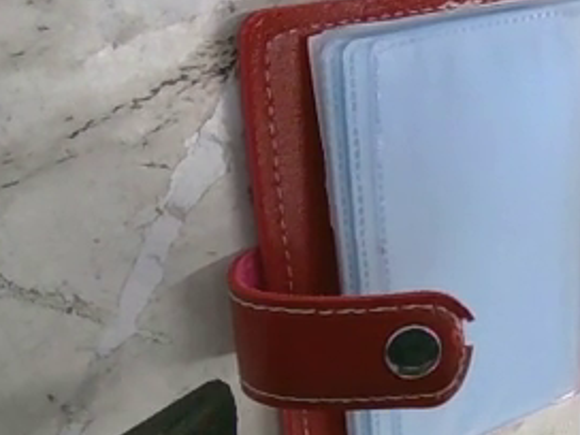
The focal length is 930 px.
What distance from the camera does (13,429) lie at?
0.159 m

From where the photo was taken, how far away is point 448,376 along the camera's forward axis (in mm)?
153

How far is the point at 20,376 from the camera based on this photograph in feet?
0.516

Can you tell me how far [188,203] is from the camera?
0.163 m

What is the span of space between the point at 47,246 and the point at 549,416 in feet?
0.449

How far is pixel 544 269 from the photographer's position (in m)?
0.196

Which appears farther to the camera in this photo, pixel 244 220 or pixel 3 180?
pixel 244 220

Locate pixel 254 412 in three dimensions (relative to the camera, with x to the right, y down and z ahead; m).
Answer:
(-0.006, 0.038, 0.183)

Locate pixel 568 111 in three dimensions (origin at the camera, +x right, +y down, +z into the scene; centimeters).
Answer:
(5.7, -2.2, 18.6)

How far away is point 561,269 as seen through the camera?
7.84 inches

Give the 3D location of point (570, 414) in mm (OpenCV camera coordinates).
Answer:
(74, 52, 234)

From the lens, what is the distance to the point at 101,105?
0.151m

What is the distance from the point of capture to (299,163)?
16.4 cm

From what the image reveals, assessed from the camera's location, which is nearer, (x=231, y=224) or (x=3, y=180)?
(x=3, y=180)

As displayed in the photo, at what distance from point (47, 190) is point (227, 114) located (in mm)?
31

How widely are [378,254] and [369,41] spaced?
3.8cm

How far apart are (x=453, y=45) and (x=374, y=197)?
31 millimetres

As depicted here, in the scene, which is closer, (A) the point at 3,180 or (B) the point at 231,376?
(A) the point at 3,180

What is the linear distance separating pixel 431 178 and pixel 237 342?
0.153 ft

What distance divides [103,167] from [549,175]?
0.292 feet

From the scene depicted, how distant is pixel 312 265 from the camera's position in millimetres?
170
